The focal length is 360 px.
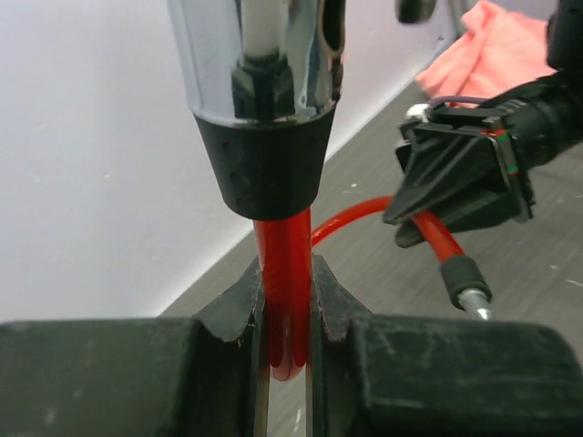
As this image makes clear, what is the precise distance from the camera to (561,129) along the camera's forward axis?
0.808 ft

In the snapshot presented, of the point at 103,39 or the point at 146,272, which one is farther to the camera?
the point at 146,272

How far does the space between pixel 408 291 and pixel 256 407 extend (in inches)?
14.76

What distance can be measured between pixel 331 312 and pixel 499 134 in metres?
0.197

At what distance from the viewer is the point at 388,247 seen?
0.475 metres

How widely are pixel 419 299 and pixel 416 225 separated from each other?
20.6 cm

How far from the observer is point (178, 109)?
544 mm

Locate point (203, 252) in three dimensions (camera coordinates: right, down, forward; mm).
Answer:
(-161, 59, 654)

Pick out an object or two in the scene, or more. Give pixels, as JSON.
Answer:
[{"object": "red cable", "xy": [284, 274]}]

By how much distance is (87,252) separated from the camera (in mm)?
556

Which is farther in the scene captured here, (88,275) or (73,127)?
(88,275)

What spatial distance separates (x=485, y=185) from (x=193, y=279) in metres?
0.533

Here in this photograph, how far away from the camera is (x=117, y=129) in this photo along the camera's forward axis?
20.27 inches

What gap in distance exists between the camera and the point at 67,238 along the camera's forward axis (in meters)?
0.534

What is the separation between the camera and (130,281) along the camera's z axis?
23.89 inches

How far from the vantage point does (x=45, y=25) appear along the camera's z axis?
0.435 meters

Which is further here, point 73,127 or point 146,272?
point 146,272

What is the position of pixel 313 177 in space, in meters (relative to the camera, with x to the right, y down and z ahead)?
(0.005, -0.009, 0.076)
